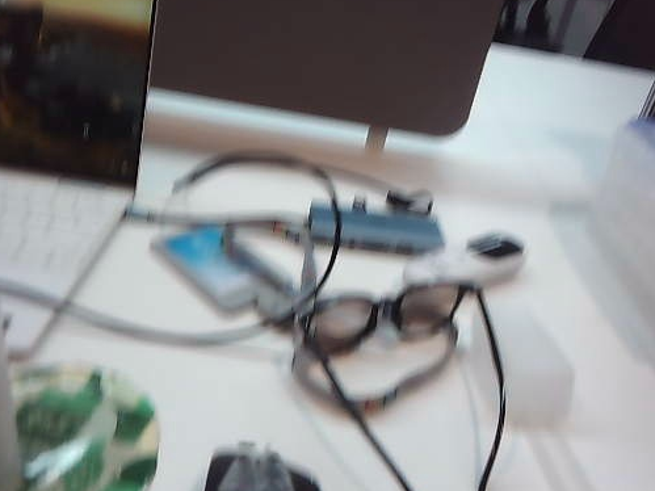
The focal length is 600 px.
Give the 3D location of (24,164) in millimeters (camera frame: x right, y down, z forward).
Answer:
(-269, -72, 522)

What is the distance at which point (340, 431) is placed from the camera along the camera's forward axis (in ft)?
1.144

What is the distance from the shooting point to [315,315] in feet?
1.360

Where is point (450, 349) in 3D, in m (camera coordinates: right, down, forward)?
(0.085, 0.072, 0.416)

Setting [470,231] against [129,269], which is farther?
[470,231]

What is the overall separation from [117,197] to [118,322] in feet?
0.522

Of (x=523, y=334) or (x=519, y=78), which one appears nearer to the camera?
(x=523, y=334)

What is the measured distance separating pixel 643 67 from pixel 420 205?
1.983 meters

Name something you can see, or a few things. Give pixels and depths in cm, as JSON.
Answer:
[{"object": "green sealed drink cup", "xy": [15, 461], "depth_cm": 17.7}]

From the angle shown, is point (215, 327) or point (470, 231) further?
point (470, 231)

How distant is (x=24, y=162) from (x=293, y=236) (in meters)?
0.249

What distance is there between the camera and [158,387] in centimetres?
35.2

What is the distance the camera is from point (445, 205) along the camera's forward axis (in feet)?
2.071

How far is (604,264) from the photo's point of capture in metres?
0.574

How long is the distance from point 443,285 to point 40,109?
377 mm

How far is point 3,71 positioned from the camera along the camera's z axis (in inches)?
20.05

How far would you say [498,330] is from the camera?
409 mm

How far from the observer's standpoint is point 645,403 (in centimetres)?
41.3
